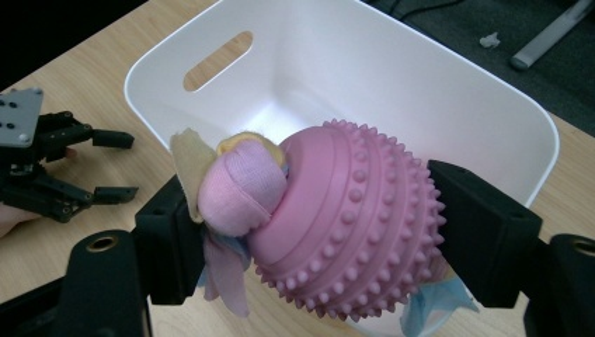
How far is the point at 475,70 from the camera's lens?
0.209 meters

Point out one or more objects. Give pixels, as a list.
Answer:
- pink toy (337,225)

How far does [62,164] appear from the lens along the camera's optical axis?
14.39 inches

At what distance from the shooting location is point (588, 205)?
1.014 ft

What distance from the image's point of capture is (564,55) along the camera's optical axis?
1205mm

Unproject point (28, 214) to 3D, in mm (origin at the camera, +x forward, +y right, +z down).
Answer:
(290, -257, 44)

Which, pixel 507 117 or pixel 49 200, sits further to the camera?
pixel 49 200

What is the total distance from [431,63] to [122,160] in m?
0.344

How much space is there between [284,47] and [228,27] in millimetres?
77

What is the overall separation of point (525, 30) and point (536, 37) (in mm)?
88

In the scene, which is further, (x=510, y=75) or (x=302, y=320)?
(x=510, y=75)

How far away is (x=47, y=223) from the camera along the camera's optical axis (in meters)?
0.335

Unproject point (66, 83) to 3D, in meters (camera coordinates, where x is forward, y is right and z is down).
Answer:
(0.418, -0.318, -0.117)

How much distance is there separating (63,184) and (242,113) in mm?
189

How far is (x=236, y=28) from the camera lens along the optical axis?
0.275m

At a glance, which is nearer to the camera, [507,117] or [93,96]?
[507,117]

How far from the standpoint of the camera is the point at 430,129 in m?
0.276

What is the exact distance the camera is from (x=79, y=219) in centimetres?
33.4
